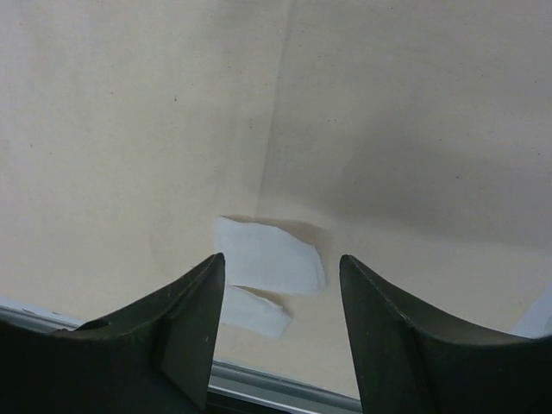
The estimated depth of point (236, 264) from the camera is 0.220 m.
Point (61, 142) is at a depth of 0.193 m.
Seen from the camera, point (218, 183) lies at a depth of 0.189 m.
